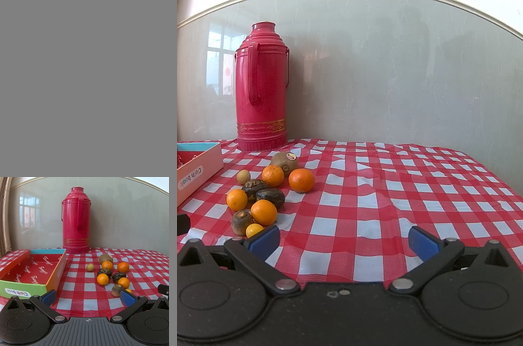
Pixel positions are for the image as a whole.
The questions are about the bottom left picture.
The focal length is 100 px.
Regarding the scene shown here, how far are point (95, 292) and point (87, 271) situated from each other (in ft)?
0.347

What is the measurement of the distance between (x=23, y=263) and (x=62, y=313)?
10.06 inches

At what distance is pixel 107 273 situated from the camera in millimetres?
269

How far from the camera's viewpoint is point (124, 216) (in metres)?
0.540

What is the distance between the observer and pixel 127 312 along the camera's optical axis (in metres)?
0.064

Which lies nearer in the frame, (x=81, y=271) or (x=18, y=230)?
(x=81, y=271)

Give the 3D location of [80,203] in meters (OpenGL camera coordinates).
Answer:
(-0.020, 0.249, -0.359)

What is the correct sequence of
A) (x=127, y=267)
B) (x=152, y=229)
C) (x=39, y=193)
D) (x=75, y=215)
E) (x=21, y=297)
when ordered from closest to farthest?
(x=21, y=297)
(x=127, y=267)
(x=75, y=215)
(x=39, y=193)
(x=152, y=229)

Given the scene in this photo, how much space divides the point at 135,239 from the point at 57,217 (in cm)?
53.7

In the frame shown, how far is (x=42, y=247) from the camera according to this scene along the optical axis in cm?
62.9

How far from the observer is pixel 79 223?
0.411 m

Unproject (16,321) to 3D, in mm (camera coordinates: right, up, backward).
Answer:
(-48, -41, -45)

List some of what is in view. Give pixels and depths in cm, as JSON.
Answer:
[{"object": "red thermos", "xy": [76, 219], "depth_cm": 41.7}, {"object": "cardboard box", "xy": [30, 270], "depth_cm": 31.3}, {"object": "kiwi", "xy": [105, 258], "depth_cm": 34.9}]

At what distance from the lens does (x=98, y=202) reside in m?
0.517

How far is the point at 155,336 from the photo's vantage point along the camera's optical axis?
0.103 feet

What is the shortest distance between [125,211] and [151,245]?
0.327 metres

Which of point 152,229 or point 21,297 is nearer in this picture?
point 21,297

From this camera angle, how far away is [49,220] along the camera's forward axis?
1.845ft
